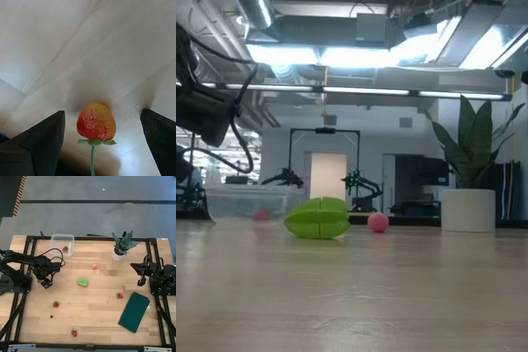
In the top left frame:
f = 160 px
the small red strawberry at (95, 122) z-depth:
9.4 cm
the small red strawberry at (95, 122) offset from gripper (L/R):
left by 0.4 cm
